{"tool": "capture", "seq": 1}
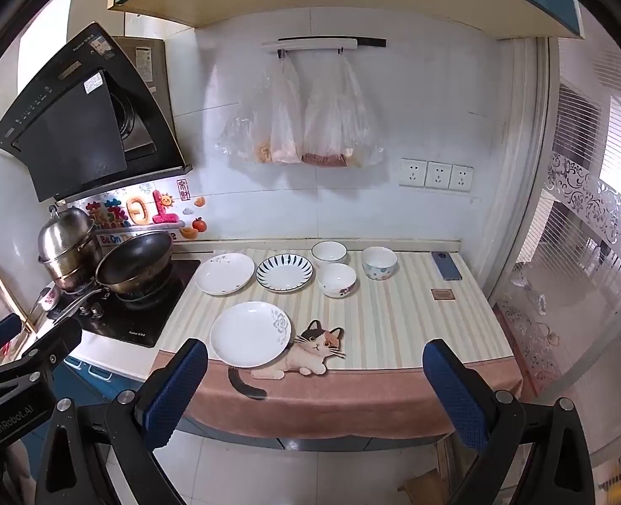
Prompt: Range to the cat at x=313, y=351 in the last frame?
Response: 58.4 centimeters

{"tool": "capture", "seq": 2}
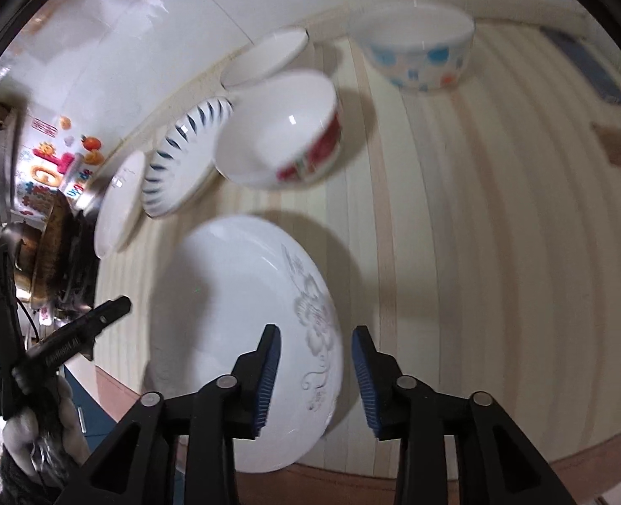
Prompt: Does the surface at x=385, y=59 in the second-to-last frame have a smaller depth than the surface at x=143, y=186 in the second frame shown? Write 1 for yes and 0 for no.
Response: 0

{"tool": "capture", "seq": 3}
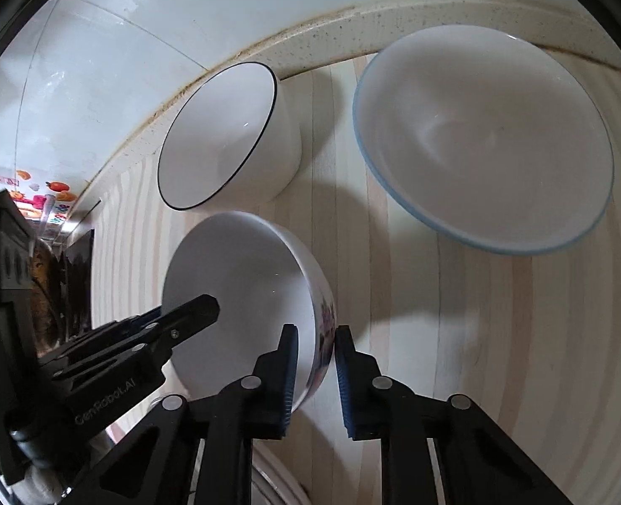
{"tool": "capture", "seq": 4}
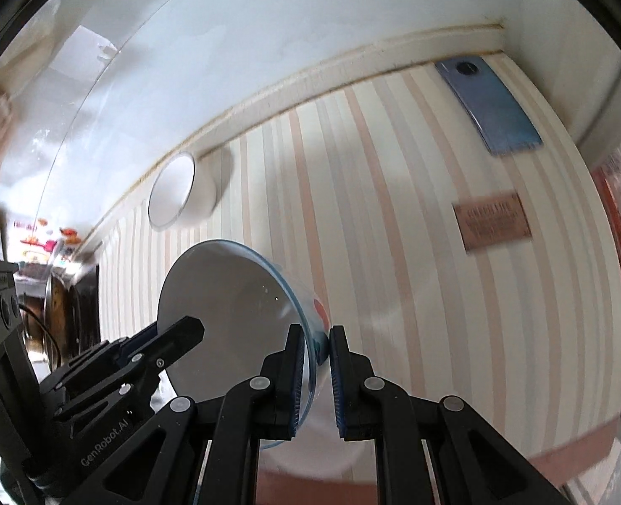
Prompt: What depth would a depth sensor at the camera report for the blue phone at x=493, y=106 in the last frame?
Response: 19.6 centimeters

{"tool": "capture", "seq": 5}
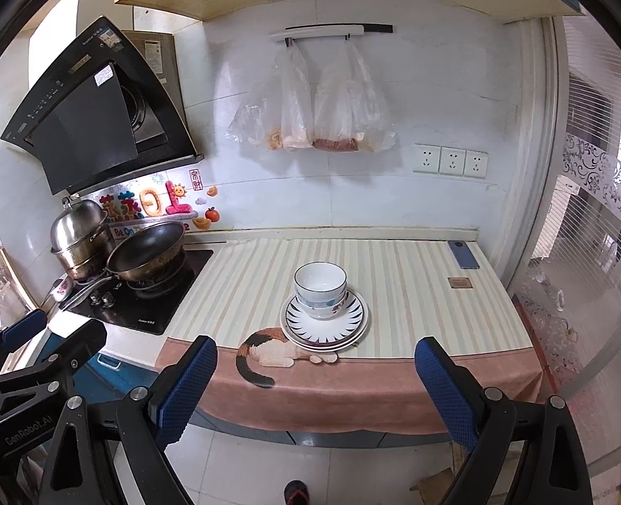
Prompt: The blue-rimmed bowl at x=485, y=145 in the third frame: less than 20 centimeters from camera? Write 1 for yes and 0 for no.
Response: 1

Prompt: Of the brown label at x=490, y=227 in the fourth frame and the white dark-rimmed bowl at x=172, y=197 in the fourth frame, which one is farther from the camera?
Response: the white dark-rimmed bowl

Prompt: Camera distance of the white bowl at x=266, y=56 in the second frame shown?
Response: 24.2 centimeters

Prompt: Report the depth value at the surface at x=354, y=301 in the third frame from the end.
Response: 14.4 centimeters

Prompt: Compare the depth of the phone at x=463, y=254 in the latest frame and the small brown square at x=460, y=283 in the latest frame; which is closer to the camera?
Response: the small brown square

